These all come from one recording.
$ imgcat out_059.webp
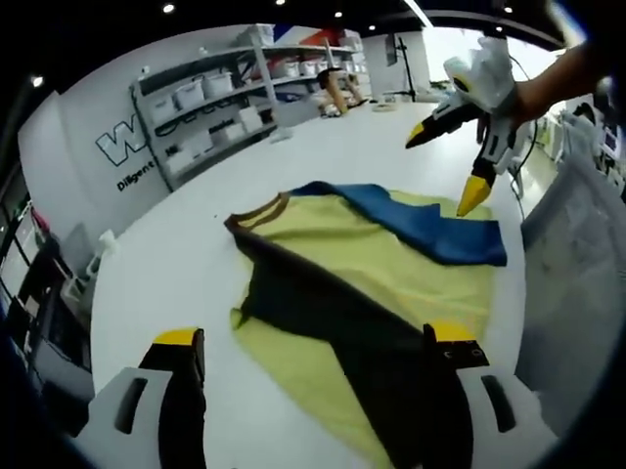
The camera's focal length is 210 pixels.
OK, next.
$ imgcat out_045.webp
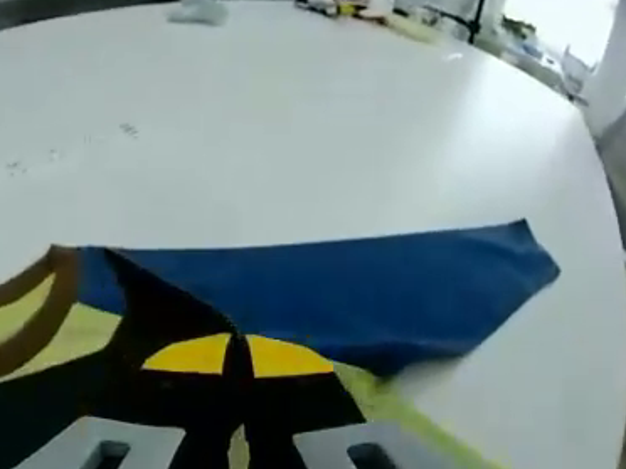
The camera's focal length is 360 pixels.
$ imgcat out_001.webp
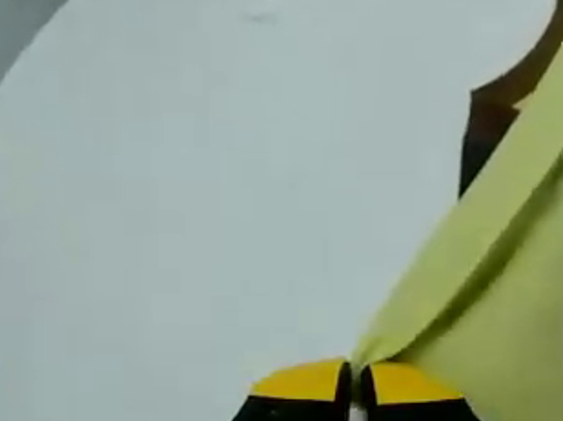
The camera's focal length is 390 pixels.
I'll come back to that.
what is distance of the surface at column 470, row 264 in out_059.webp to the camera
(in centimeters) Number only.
20.0
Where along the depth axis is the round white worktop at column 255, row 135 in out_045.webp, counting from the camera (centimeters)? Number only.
37.0
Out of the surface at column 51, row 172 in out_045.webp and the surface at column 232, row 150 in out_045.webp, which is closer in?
surface at column 51, row 172 in out_045.webp
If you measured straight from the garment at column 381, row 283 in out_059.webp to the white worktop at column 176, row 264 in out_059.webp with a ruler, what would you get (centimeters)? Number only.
37.4
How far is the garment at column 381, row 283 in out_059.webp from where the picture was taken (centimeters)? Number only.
21.8
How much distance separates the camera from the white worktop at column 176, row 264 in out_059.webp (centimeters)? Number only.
34.4
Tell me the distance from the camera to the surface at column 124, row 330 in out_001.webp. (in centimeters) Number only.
19.1
